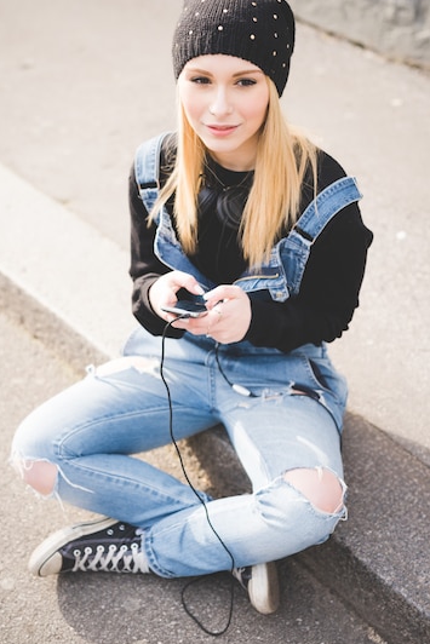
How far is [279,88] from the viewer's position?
2.23m

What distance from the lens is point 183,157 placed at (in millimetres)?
2324

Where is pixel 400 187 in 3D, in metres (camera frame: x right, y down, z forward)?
(0.88, -0.64, 3.84)

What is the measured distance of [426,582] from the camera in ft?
6.99

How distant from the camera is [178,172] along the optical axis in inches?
92.5

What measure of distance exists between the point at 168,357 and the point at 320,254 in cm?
57

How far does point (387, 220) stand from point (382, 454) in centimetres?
144

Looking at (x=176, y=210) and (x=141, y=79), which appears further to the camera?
(x=141, y=79)

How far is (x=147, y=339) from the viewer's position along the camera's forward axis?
8.41ft

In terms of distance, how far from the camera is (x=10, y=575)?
2.38m

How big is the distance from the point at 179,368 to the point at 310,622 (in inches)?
32.0

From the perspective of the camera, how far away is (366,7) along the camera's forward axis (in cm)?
497

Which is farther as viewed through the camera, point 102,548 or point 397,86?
point 397,86

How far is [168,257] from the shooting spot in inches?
95.9

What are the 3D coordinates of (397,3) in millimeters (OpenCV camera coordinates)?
(1067, -1863, 4748)

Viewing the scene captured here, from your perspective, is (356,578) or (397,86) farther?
(397,86)

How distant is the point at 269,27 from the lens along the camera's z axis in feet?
6.86

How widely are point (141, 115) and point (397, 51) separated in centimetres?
164

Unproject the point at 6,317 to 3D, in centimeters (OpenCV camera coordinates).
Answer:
(-88, -2, 339)

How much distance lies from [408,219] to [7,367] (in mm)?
1846

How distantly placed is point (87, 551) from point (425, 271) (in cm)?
179
